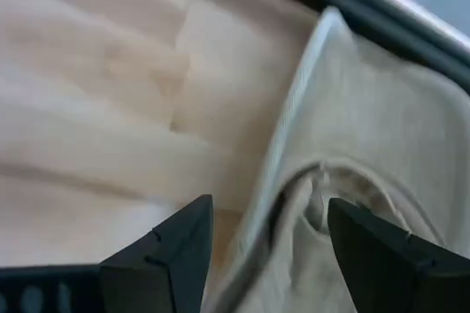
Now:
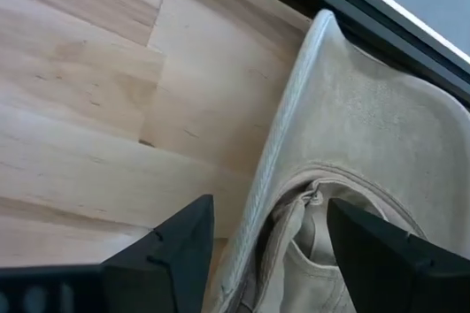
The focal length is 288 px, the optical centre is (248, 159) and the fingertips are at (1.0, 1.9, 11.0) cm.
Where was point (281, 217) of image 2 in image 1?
[291, 194]
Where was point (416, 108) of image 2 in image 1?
[421, 98]
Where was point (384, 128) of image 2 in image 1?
[390, 116]
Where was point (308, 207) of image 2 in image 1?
[316, 185]
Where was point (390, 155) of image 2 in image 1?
[396, 141]
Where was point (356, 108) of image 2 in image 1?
[362, 98]
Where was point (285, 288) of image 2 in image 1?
[294, 256]
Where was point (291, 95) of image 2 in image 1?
[298, 87]
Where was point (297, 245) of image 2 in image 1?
[306, 219]
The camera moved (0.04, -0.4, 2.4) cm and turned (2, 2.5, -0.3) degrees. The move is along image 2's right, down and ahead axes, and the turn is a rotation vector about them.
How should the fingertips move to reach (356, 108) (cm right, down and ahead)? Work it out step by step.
In image 1: (362, 98)
Lens distortion: small
Corrected for the turn = (362, 98) rotated by (-2, -2.5, 0.3) degrees = (347, 110)
Disparity in x = 347 - 356 = -9 px, too small to triangulate
Depth ≈ 17.1 cm
Right of the camera = (x - centre x) × depth / focal length = (356 - 248) × 17.1 / 288 = 6.4 cm
Down from the camera = (y - centre y) × depth / focal length = (108 - 159) × 17.1 / 288 = -3.0 cm
From the fingertips = (right, down, depth) - fingertips = (6.4, -3.0, 17.1) - (1.0, 1.9, 11.0) = (5.4, -4.9, 6.1) cm
Would the fingertips close on that exact spot? no
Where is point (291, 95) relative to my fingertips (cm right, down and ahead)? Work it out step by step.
In image 1: (298, 87)
Lens distortion: small
Corrected for the turn = (298, 87) rotated by (-2, -2.5, 0.3) degrees = (285, 98)
Disparity in x = 285 - 291 = -6 px, too small to triangulate
Depth ≈ 11.9 cm
Right of the camera = (x - centre x) × depth / focal length = (291 - 248) × 11.9 / 288 = 1.8 cm
Down from the camera = (y - centre y) × depth / focal length = (95 - 159) × 11.9 / 288 = -2.6 cm
From the fingertips = (right, down, depth) - fingertips = (1.8, -2.6, 11.9) - (1.0, 1.9, 11.0) = (0.8, -4.5, 0.9) cm
Would the fingertips close on that exact spot? no
